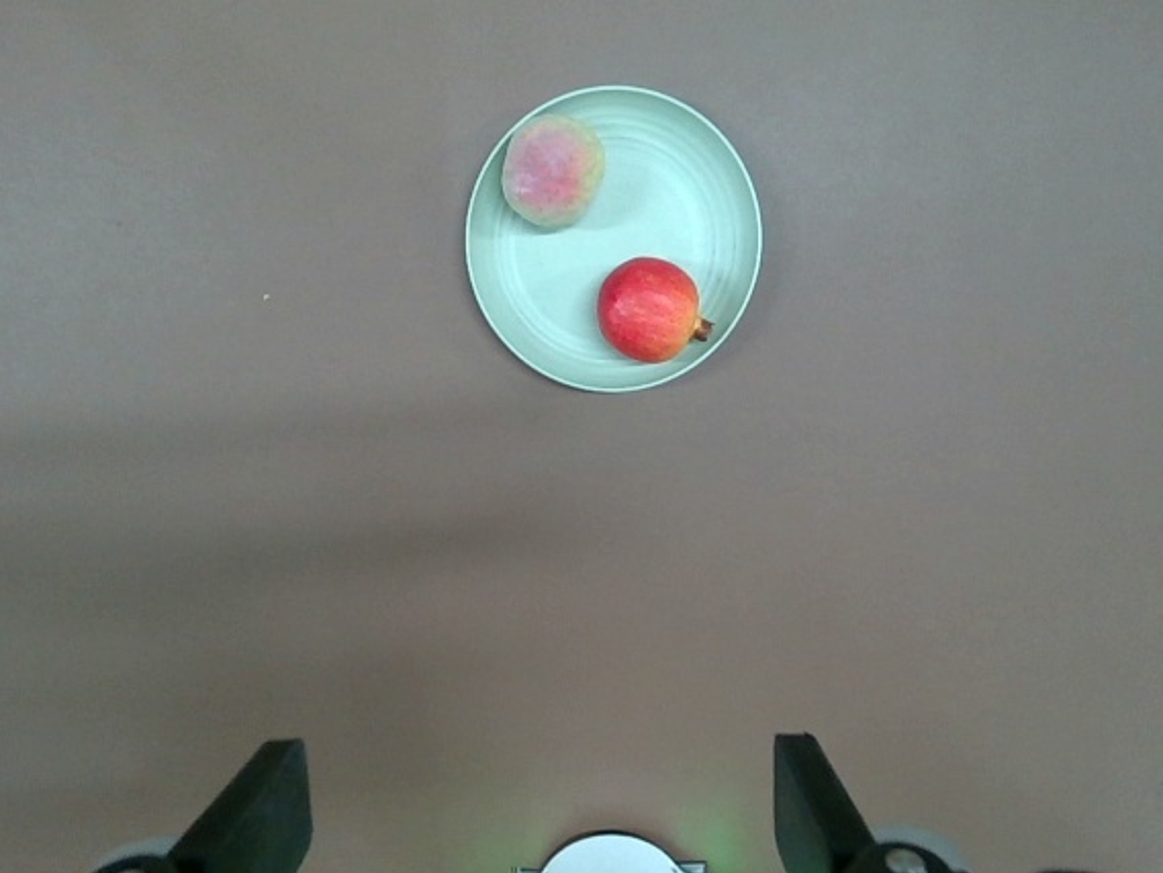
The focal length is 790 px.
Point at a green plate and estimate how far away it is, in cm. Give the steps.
Location: (677, 197)
Opposite edges: (614, 86), (614, 391)
Size in pixels = 391 - 86 = 305 px
True size ~ 22.4 cm
Depth = focal length * true size / size in pixels = 790 * 22.4 / 305 = 58.0 cm
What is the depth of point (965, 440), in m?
0.654
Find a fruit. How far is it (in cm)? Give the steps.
Location: (650, 319)
Opposite edges: (624, 262), (674, 356)
Size in pixels = sqrt((674 - 624)**2 + (356 - 262)**2) = 106 px
True size ~ 7.6 cm
Depth = focal length * true size / size in pixels = 790 * 7.6 / 106 = 56.6 cm
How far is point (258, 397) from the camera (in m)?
0.652
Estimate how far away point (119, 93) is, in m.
0.595
